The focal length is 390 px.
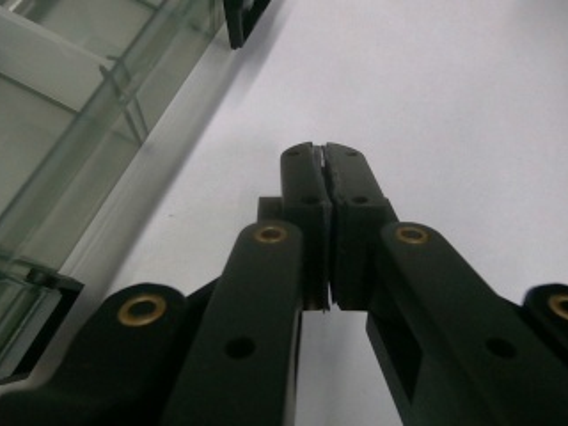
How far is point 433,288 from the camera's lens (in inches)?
2.50

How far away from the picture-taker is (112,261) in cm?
11.6

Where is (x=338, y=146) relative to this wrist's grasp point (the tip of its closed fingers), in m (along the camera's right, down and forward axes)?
(0.008, -0.015, 0.005)

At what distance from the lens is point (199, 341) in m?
0.054

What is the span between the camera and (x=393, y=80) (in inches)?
6.01

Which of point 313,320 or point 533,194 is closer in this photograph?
point 313,320

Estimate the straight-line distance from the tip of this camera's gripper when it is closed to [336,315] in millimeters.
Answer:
42

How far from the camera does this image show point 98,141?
0.299 feet

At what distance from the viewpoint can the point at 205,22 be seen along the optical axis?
11.8cm

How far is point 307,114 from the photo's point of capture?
5.58 inches

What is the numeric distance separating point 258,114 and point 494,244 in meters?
0.100

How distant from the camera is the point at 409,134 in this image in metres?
0.147

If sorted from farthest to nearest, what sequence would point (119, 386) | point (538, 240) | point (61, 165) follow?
point (538, 240) → point (61, 165) → point (119, 386)

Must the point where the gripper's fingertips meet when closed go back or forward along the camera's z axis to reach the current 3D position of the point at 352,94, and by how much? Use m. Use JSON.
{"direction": "forward", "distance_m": 0.040}

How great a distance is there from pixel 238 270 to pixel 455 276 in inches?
1.50

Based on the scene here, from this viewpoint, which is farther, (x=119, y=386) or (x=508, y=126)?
(x=508, y=126)

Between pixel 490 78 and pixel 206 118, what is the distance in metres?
0.122

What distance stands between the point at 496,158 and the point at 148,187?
0.132 meters

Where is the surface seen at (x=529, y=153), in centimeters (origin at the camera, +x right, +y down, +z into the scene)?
(10.2, -2.5, 15.6)

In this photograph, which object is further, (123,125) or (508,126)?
(508,126)

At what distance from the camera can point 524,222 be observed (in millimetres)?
146

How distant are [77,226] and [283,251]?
0.065m

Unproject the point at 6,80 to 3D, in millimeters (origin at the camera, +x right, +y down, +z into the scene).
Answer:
(-89, -42, 125)

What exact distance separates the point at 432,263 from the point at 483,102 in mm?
119

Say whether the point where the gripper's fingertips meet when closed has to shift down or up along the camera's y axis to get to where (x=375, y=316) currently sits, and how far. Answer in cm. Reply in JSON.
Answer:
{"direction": "down", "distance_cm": 2.8}

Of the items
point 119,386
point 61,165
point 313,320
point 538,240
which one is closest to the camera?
point 119,386

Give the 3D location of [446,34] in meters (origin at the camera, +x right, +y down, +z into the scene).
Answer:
(0.071, -0.078, 0.165)
